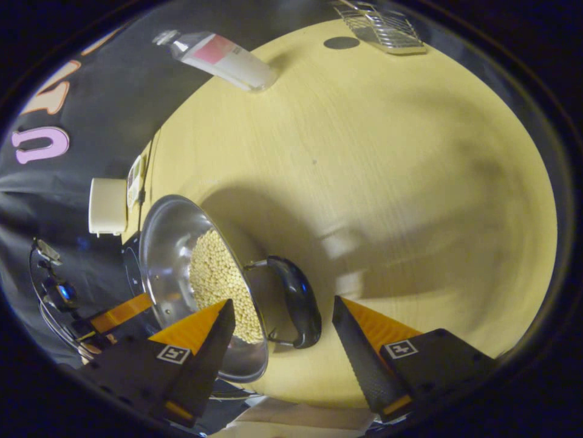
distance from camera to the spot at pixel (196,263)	27cm.
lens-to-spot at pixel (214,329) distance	9cm.
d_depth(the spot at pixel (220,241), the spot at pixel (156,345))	19cm.
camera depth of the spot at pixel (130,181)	48cm.
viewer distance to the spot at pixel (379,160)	15cm.
